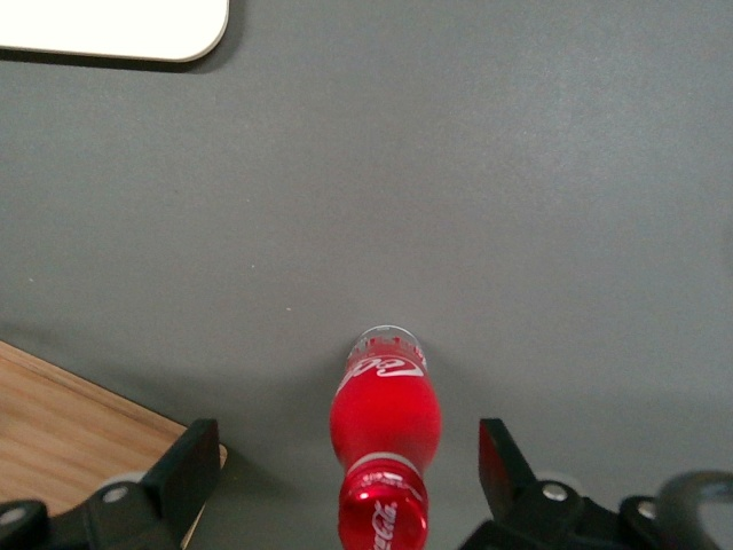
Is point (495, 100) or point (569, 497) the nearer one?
point (569, 497)

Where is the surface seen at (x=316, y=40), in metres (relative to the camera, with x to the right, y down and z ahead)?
(-0.037, -0.158, 0.295)

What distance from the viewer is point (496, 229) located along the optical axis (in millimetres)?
304

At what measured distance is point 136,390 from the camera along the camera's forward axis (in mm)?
316

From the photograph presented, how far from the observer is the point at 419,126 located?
0.30m

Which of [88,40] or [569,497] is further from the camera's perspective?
[88,40]

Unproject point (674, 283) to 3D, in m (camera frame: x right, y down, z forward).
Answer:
(0.211, 0.006, 0.306)

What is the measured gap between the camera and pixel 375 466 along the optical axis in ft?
0.46

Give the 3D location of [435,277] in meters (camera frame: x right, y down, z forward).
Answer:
(0.044, 0.002, 0.307)

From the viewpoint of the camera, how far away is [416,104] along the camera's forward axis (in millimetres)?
298

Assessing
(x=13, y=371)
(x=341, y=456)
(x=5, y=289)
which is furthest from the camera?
(x=5, y=289)

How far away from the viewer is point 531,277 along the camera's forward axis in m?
0.31

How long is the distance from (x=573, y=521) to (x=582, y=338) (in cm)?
24.9

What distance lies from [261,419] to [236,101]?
22.4 cm

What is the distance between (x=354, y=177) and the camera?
30.2 cm

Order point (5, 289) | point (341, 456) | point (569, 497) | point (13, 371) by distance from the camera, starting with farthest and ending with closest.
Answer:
point (5, 289), point (13, 371), point (341, 456), point (569, 497)

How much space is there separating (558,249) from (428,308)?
3.88 inches

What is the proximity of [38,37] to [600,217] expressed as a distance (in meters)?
0.40

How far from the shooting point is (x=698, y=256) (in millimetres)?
304

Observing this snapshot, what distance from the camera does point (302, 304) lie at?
31.0 centimetres

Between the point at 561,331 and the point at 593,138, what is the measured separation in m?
0.14

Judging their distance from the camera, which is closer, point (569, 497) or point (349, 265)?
point (569, 497)

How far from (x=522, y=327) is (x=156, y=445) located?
0.26 meters
